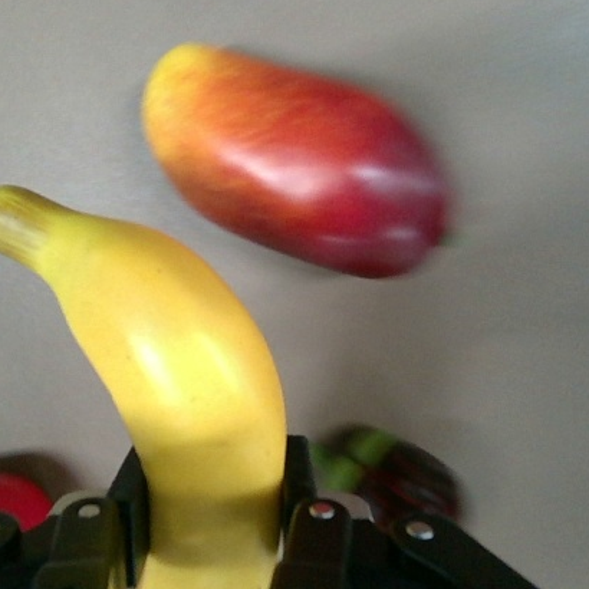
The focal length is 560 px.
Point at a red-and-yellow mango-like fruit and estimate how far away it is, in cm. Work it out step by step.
Pixel: (289, 157)
Endpoints: (142, 110), (447, 212)
Size in the image = √((447 − 142)² + (212 − 110)²) = 322 px
Physical size ≈ 11.3 cm
Distance from the camera = focal length × physical size / size in the image = 560 × 11.3 / 322 = 19.7 cm
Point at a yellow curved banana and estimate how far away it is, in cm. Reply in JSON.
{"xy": [174, 346], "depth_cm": 12.7}
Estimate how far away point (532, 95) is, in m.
0.217
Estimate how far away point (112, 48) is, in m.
0.233
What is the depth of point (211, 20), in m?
0.226
